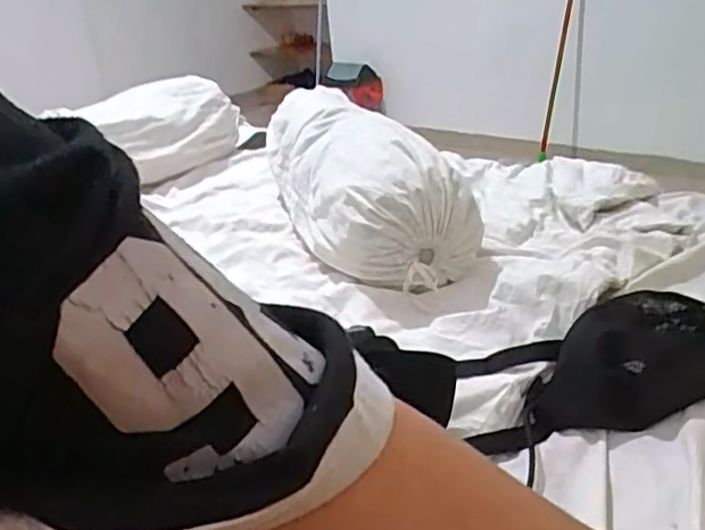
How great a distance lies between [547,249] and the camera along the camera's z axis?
110.3 centimetres

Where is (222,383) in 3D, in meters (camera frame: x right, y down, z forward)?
(-0.028, 0.026, 0.148)

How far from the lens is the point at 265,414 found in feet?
0.514

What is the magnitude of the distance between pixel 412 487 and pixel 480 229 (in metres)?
0.805

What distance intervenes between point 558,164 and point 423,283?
1.918 ft

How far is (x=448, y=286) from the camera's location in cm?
93.5

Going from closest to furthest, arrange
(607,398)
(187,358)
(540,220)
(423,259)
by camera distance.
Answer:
(187,358)
(607,398)
(423,259)
(540,220)

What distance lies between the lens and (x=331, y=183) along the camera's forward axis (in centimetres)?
103.3

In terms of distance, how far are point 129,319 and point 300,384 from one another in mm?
48

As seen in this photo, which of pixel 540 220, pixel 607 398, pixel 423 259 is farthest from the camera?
pixel 540 220

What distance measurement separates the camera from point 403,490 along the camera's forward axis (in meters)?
0.172

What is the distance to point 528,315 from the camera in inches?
33.11

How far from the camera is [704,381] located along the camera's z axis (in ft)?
2.355

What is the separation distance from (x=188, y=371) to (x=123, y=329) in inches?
0.66

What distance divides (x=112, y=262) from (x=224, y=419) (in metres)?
0.043

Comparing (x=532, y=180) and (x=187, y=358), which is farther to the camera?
(x=532, y=180)

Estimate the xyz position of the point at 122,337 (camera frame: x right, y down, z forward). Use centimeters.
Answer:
(-4.5, 1.4, 13.3)

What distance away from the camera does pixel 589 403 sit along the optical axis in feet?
2.273

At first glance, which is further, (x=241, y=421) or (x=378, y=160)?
(x=378, y=160)

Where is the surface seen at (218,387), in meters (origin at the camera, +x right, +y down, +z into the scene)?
(-0.029, 0.026, 0.147)

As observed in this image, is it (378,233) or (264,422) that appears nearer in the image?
(264,422)

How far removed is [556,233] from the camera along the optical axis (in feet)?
3.727

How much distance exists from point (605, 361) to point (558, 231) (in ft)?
1.561
